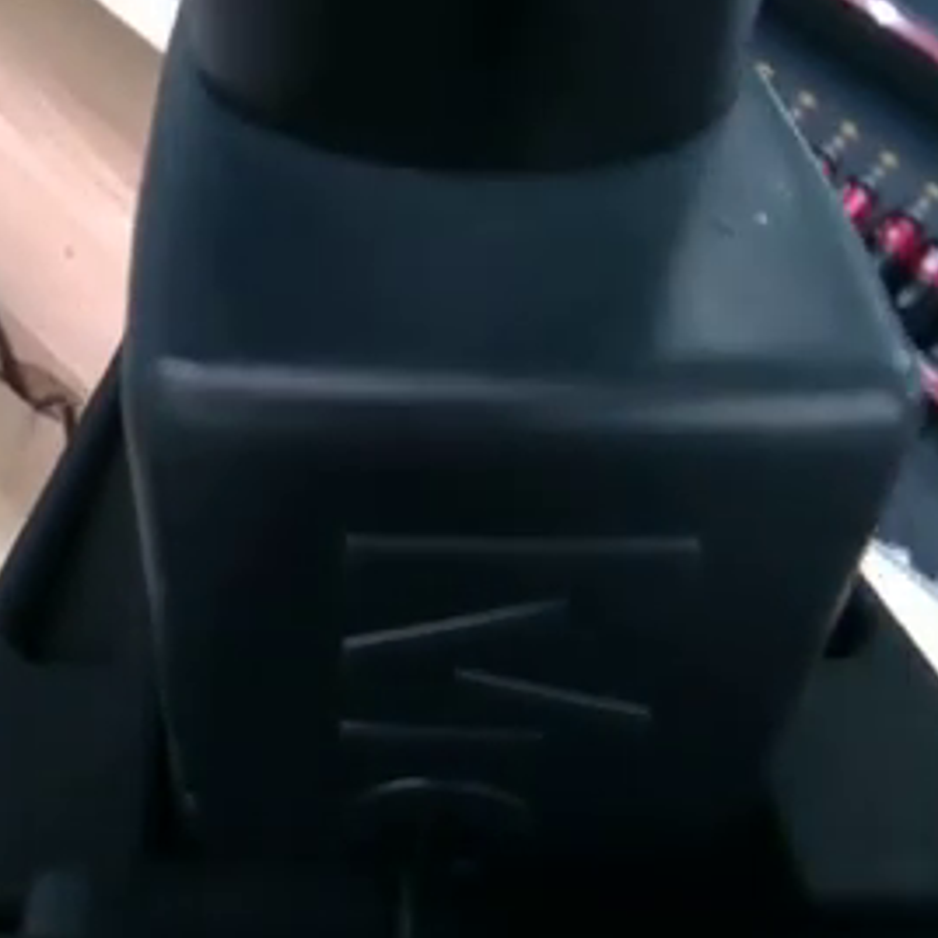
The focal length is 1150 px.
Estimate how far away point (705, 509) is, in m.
0.055
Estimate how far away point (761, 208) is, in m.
0.060
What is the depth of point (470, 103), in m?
0.058
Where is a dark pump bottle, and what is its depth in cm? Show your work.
Position in the image: (509, 341)
Edge pixels: (131, 299), (884, 304)
Size in pixels = sqrt((884 - 131)^2 + (304 - 299)^2) = 753 px
Real size: about 3.8 cm
Distance = focal length * real size / size in pixels = 1150 * 3.8 / 753 = 5.8 cm
